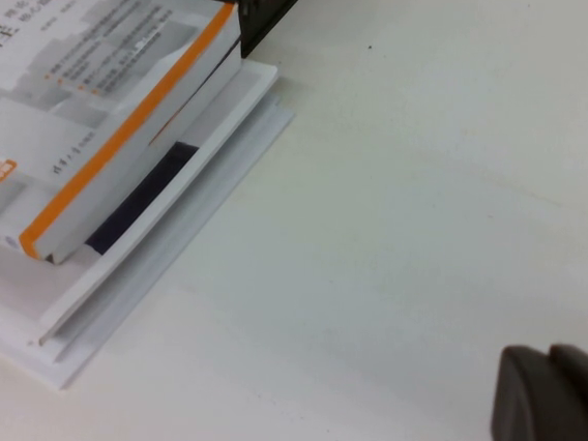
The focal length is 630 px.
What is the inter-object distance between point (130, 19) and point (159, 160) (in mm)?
90

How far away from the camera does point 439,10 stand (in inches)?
18.32

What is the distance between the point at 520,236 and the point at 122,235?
203 mm

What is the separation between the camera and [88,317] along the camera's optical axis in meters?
0.297

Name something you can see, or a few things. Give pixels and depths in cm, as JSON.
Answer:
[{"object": "tabletop", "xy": [431, 168], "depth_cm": 36.2}]

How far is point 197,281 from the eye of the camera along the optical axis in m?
0.314

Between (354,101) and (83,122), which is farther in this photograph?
(354,101)

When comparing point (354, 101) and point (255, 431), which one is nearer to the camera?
point (255, 431)

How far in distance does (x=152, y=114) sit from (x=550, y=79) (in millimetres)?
258

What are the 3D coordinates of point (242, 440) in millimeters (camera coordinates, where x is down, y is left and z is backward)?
(92, 21, -263)

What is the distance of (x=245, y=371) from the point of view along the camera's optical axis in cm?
28.3

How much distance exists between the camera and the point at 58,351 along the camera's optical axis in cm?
28.4

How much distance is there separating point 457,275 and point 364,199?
0.067 metres

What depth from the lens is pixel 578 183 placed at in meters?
0.353

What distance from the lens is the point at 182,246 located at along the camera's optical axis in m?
0.328

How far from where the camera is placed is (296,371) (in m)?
0.282

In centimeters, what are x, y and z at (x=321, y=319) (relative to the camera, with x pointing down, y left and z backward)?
(4.7, -1.3, -29.9)
